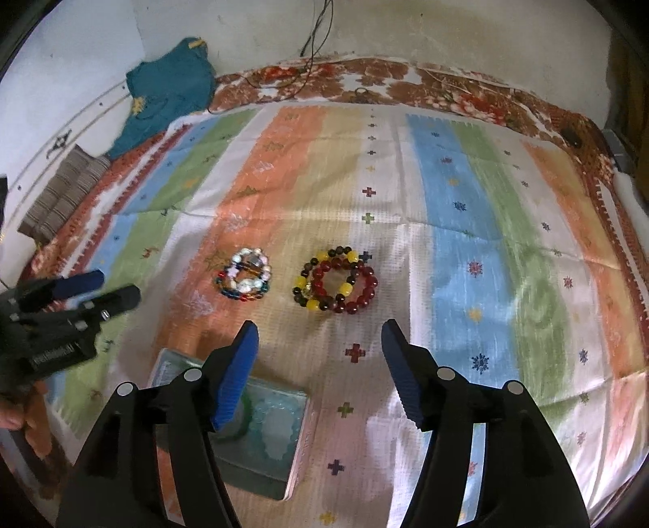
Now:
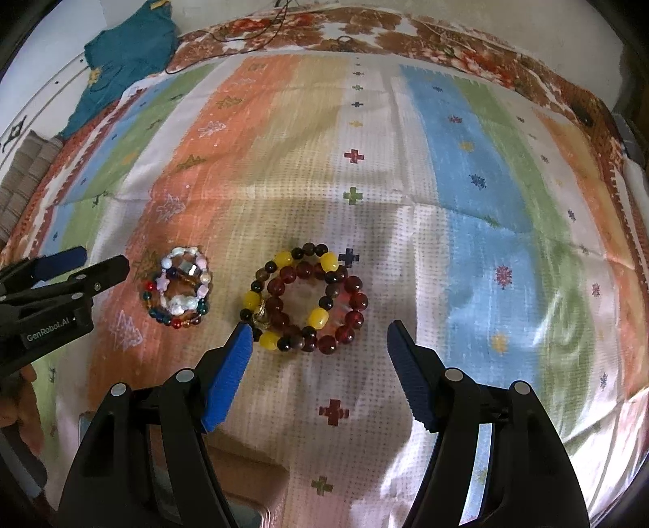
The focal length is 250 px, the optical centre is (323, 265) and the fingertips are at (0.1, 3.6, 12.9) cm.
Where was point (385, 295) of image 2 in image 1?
[389, 279]
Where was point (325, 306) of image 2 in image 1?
[350, 282]
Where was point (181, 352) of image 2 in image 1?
[245, 317]
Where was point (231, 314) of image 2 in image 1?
[286, 291]
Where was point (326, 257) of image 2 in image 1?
[351, 254]
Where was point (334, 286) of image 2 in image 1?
[356, 271]
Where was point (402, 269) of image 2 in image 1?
[401, 263]
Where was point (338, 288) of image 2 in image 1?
[358, 273]
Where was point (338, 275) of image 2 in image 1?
[358, 265]
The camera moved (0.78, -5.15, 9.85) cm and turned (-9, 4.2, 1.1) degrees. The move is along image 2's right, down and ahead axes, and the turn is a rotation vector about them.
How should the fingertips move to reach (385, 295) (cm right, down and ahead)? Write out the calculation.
Same point in image 1: (389, 279)
Lens distortion: small
With the camera's turn undone = (389, 279) rotated by (9, -4.2, -1.1) degrees = (370, 239)
Shift in y = 239 − 295 = -56 px
Pixels from centre = 239 − 265 = -26 px
Depth = (focal length × move down − pixels from centre × move ahead) / shift = (250 × (-5.15) − (-26) × 9.85) / (-56) = (-1287.5 − (-256.1)) / (-56) = -1031.4 / (-56) = 18.4 cm
Right of the camera = (x − centre x) × depth / focal length = (385 − 323) × 18.4 / 250 = 4.6 cm
Down from the camera = (y − centre y) × depth / focal length = (295 − 265) × 18.4 / 250 = 2.2 cm
Offset = (right, down, depth) − fingertips = (4.6, 2.2, 18.4) − (0.1, 3.6, 12.9) = (4.5, -1.4, 5.5) cm
Between the fingers? no
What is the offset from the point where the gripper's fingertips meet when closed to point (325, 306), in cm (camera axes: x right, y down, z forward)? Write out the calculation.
Same point in image 1: (350, 282)
Lens distortion: small
With the camera's turn undone = (350, 282) rotated by (9, -4.2, -1.1) degrees = (332, 242)
Shift in y = 242 − 306 = -64 px
Pixels from centre = 242 − 265 = -23 px
Depth = (focal length × move down − pixels from centre × move ahead) / shift = (250 × (-5.15) − (-23) × 9.85) / (-64) = (-1287.5 − (-226.55)) / (-64) = -1060.95 / (-64) = 16.6 cm
Right of the camera = (x − centre x) × depth / focal length = (325 − 323) × 16.6 / 250 = 0.1 cm
Down from the camera = (y − centre y) × depth / focal length = (306 − 265) × 16.6 / 250 = 2.7 cm
Offset = (right, down, depth) − fingertips = (0.1, 2.7, 16.6) − (0.1, 3.6, 12.9) = (0.0, -0.9, 3.7) cm
Between the fingers? no
